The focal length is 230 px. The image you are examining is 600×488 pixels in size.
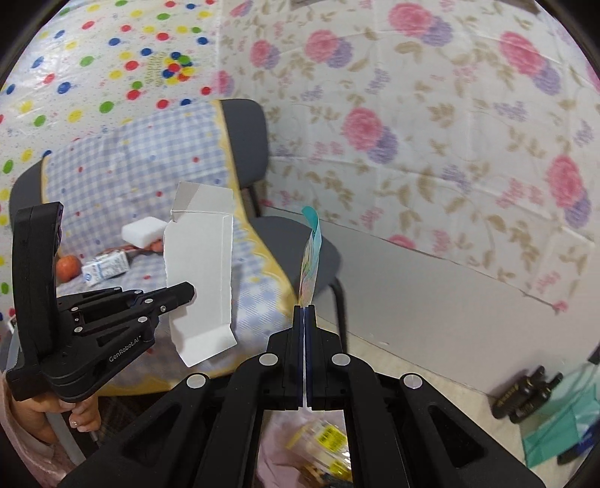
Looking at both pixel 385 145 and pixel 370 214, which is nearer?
pixel 385 145

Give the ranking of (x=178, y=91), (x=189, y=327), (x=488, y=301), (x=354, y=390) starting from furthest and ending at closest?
(x=178, y=91)
(x=488, y=301)
(x=189, y=327)
(x=354, y=390)

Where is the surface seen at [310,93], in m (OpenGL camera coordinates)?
(0.023, 0.451, -0.529)

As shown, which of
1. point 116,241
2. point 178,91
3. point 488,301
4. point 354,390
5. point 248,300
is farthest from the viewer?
point 178,91

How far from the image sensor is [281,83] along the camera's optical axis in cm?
56.7

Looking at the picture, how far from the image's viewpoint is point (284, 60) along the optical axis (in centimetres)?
51.8

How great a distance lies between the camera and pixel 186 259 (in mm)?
197

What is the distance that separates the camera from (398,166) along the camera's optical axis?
476 mm

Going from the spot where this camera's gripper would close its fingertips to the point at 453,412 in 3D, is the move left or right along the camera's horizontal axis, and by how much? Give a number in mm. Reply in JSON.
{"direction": "right", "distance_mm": 43}

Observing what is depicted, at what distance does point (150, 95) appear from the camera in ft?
1.779

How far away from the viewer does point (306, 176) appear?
0.670 meters

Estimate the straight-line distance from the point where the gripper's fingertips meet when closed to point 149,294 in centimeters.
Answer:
13.1

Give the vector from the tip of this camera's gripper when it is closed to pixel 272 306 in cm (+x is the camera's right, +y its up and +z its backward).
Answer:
(-4.3, -3.5, -18.9)

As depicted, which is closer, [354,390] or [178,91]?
[354,390]

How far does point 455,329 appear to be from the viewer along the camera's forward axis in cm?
52.4

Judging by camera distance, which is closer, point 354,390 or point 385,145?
point 354,390

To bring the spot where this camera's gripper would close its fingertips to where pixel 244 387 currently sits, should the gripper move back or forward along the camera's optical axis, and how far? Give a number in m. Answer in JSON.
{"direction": "back", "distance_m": 0.068}

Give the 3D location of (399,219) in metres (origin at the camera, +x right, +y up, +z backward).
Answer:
(0.240, 0.089, -0.533)

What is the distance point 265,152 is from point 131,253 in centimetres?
43.8

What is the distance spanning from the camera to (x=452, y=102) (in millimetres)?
320

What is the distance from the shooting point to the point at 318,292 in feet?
1.169

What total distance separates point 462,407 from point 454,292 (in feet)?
1.365

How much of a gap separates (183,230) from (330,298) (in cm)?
68.9

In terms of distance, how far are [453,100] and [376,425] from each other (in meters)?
0.539

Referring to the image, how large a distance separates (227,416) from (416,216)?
1.814 feet

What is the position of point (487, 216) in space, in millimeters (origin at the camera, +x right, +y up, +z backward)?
(400, 85, -375)

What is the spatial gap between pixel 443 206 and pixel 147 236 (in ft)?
2.107
